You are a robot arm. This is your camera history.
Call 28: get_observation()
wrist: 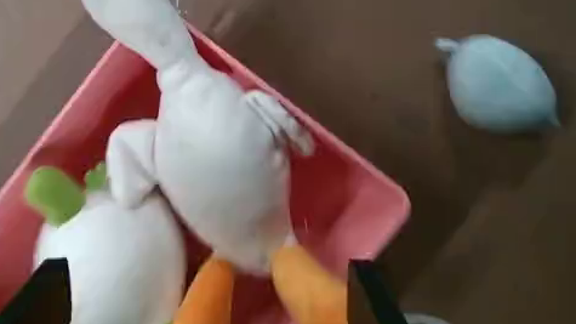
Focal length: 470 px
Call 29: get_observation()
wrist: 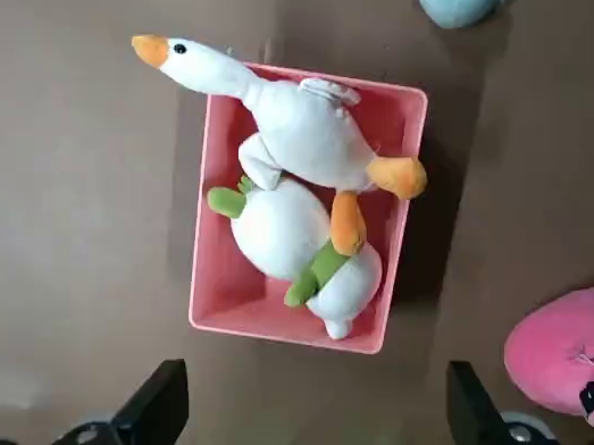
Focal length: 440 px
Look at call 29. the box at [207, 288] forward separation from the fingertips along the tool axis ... 40 cm
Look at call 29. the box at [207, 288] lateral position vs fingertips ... Left by 17 cm
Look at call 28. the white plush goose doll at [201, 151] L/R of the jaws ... Left
